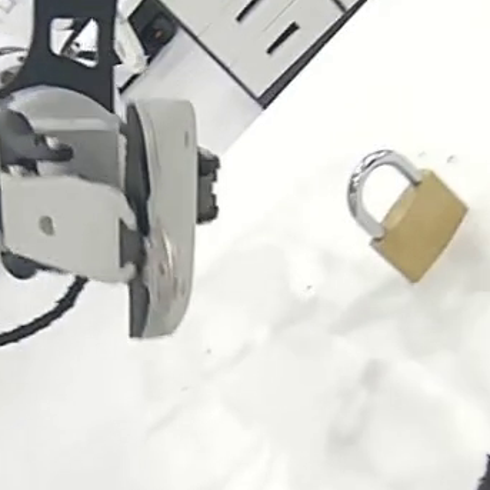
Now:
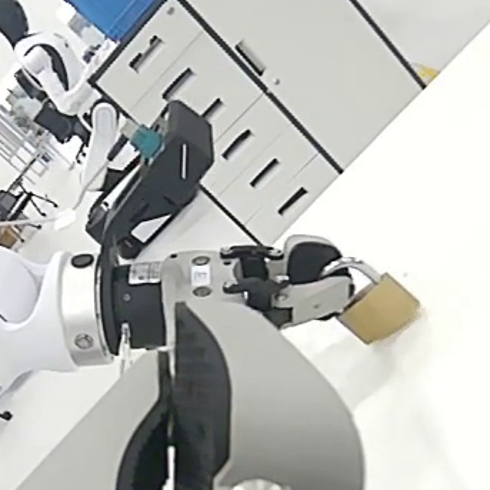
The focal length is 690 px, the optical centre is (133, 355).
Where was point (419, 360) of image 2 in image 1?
[474, 289]
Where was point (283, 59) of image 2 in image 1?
out of view
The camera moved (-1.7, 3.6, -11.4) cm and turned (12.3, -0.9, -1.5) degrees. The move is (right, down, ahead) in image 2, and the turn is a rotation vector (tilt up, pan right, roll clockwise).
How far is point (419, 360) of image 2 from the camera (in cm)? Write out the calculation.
Match in image 1: (474, 289)
Lens distortion: small
Without the rotation = (474, 289) rotated by (-12.3, 0.9, 1.5) degrees = (489, 447)
Disparity in y = 447 − 360 = 87 px
Pixels from centre = 447 − 355 = 92 px
Depth = (focal length × move down − pixels from centre × move ahead) ÷ disparity = (690 × 3.6 − 92 × (-11.4)) ÷ 87 = (2484 − (-1048.8)) ÷ 87 = 3532.8 ÷ 87 = 40.6 cm
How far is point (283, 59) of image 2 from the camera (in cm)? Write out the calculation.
Match in image 1: out of view, so can't triangulate
Depth by eye ≈ 194.6 cm
